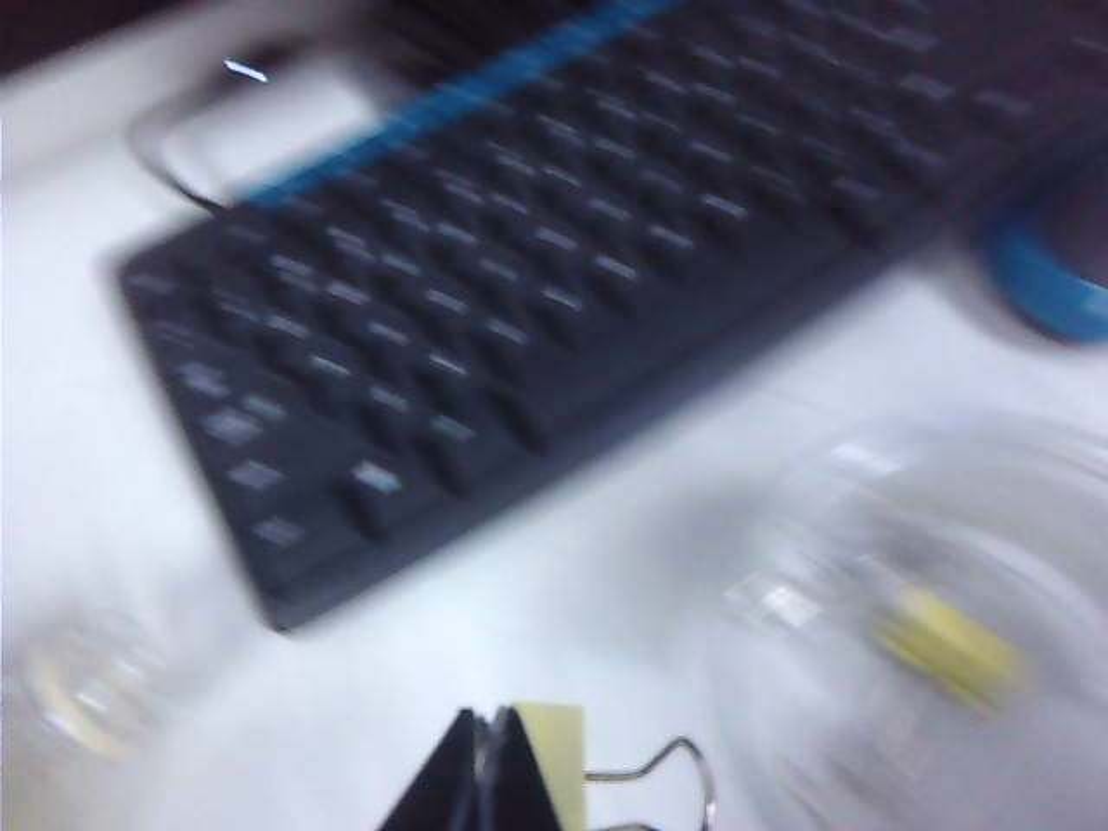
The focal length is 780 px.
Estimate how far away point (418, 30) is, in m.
0.292
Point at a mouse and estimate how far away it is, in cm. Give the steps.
Location: (1048, 234)
Edge pixels: (1046, 173), (1046, 331)
Size in the image = 331 - 173 = 158 px
Real size ≈ 4.6 cm
Distance from the camera = focal length × real size / size in the image = 780 × 4.6 / 158 = 22.7 cm
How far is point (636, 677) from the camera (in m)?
0.200
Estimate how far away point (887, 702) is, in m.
0.190
